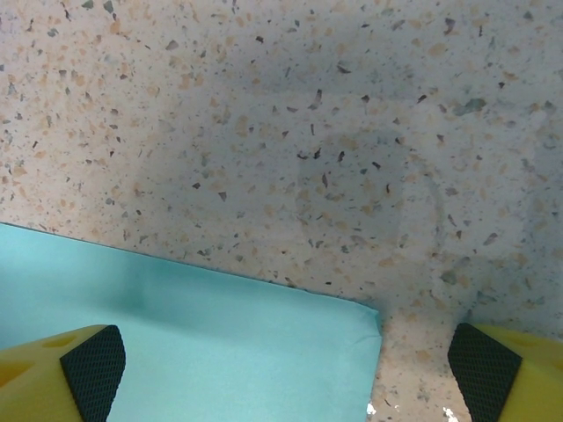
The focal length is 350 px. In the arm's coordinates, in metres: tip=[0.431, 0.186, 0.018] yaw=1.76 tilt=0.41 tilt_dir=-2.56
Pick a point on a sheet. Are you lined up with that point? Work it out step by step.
Sheet: at (220, 343)
Where the gripper would land: (292, 330)
Error right in the picture: about -0.023 m
Error up in the picture: about -0.006 m
Picture right, in the arm's axes = (cos(yaw), sin(yaw)) = (cos(1.76), sin(1.76)) = (-0.188, 0.982)
Picture up, in the arm's axes = (-sin(yaw), cos(yaw)) = (-0.982, -0.188)
Move = error right * picture right + error up * picture up = -0.023 * (-0.188, 0.982) + (-0.006) * (-0.982, -0.188) = (0.010, -0.021) m
New position = tip + move = (0.431, 0.186) + (0.010, -0.021) = (0.441, 0.165) m
Length of the move = sqrt(0.010^2 + (-0.021)^2) = 0.023 m
Lined up (within 0.02 m)? 0.023 >= 0.02, so no
